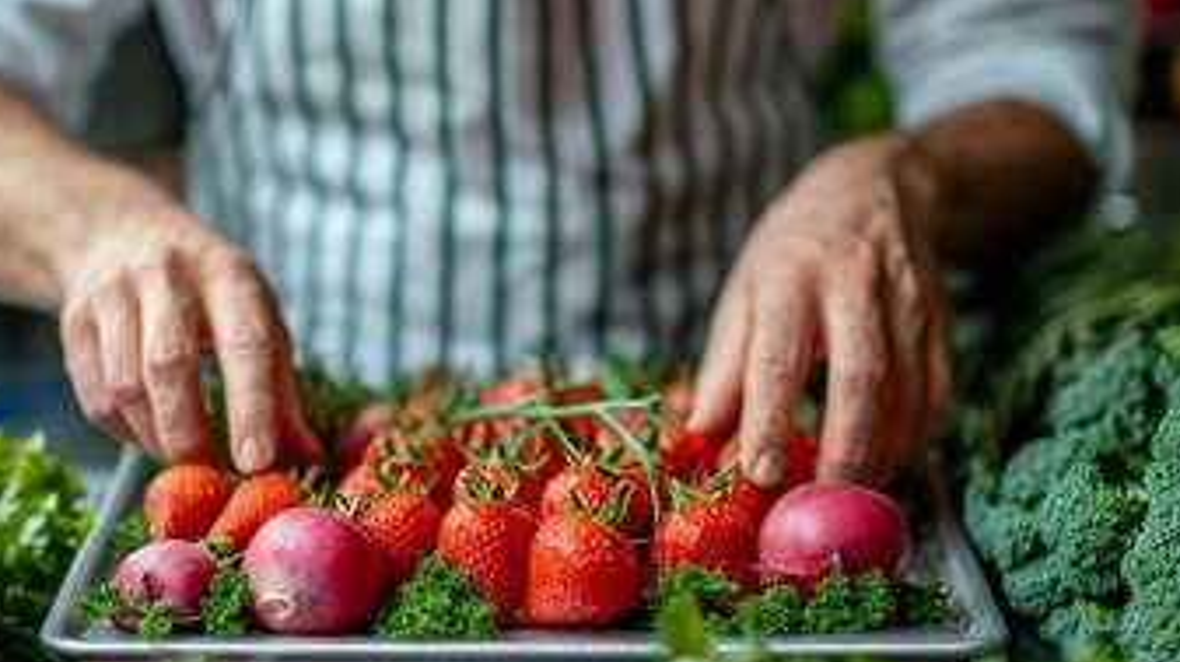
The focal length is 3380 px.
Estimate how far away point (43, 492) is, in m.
1.461
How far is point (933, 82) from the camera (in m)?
1.836
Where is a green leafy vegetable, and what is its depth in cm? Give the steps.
Position in the image: (435, 604)
Edges: (376, 614), (491, 604)
Span in the image = sqrt((491 - 376)^2 + (614 - 604)^2) = 115 px
Actual span: about 4.5 cm
Distance = focal length * actual span / span in the image = 3380 * 4.5 / 115 = 132.3 cm
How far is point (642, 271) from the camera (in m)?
1.847
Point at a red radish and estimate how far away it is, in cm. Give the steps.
Position in the image: (831, 537)
Edges: (758, 544), (905, 527)
Span in the image = sqrt((905 - 758)^2 + (544 - 527)^2) = 148 px
Actual span: about 5.8 cm
Distance = focal length * actual span / span in the image = 3380 * 5.8 / 148 = 132.5 cm
